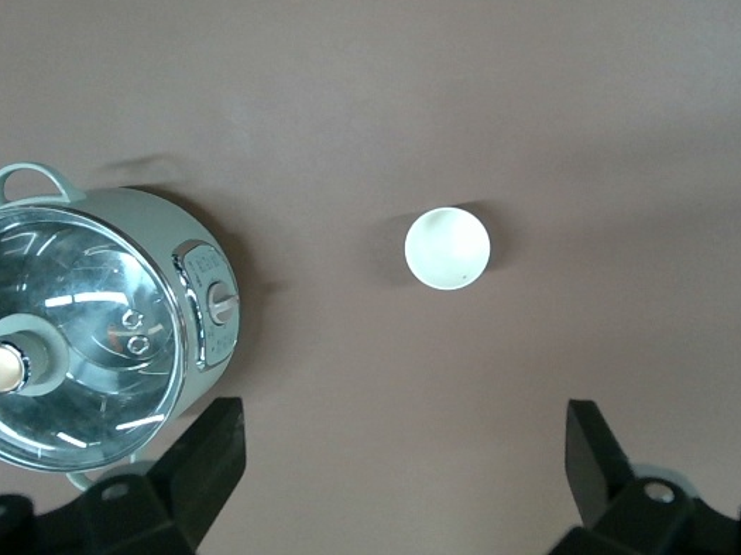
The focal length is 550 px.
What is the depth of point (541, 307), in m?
0.588
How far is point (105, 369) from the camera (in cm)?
52.3
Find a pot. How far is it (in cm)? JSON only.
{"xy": [113, 301], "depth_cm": 51.5}
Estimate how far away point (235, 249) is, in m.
0.590
